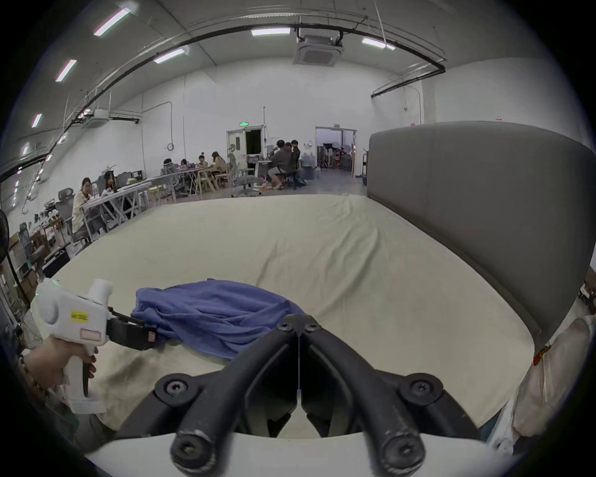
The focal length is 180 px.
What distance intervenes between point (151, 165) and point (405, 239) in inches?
368.57

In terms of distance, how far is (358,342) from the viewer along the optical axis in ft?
0.876

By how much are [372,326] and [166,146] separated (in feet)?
29.082

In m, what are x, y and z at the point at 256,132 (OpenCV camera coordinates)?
(-1.624, -4.150, 5.951)

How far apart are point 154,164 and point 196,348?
9.089 m

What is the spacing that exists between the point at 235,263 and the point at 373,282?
395 mm

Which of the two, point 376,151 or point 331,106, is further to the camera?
point 331,106

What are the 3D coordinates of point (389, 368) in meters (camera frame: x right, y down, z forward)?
(0.149, 0.212, 0.211)

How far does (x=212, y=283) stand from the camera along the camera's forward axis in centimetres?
35.6

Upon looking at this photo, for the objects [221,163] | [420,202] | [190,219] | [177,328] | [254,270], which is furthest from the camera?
[221,163]

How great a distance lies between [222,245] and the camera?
0.612 metres

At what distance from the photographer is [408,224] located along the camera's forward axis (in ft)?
2.527

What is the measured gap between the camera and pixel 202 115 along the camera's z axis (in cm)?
528.0

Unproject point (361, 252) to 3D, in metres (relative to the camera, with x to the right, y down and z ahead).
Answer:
(0.208, 0.045, 0.552)

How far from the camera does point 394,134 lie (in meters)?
0.823

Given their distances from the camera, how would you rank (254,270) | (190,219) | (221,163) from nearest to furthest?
(254,270) → (190,219) → (221,163)

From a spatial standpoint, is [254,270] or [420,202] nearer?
[254,270]

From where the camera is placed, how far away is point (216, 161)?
15.971ft

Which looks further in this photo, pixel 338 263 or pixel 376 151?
pixel 376 151

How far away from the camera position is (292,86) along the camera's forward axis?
5188 mm

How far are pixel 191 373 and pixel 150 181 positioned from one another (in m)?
2.588

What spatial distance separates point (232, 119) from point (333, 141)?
4.193 m

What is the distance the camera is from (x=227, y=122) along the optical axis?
5.588 meters
